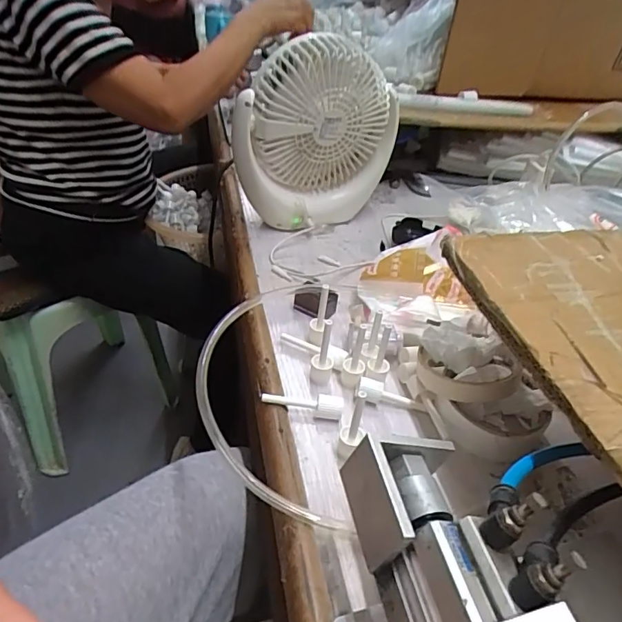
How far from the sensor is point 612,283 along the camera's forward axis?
13.51 inches

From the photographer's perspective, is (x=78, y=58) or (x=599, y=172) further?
(x=599, y=172)

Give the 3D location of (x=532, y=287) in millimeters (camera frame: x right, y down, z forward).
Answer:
(149, -16, 332)

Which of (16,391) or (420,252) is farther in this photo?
(16,391)

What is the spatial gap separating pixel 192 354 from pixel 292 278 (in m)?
0.94

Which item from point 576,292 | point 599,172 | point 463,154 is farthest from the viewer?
point 463,154

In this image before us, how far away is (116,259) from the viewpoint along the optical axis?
34.05 inches

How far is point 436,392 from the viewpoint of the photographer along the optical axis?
0.40 m

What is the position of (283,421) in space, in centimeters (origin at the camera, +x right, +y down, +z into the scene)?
(-2.1, 8.5, 37.9)

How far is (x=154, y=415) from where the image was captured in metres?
1.27

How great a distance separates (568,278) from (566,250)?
0.04 meters

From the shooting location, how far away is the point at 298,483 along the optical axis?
1.116ft

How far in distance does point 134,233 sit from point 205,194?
0.917 feet

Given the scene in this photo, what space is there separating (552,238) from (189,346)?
115.6cm

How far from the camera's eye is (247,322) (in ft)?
1.53

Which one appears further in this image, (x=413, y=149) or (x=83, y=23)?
(x=413, y=149)

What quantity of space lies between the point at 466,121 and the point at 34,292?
773 millimetres

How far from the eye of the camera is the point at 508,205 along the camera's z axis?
591mm

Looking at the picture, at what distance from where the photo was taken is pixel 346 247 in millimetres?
613

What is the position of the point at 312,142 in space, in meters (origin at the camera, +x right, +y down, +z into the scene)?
(0.002, -0.192, 0.562)

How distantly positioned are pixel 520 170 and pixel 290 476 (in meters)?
0.59

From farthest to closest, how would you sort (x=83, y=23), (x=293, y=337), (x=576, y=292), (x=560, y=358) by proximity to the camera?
(x=83, y=23) → (x=293, y=337) → (x=576, y=292) → (x=560, y=358)

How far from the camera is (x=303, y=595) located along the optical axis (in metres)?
0.28
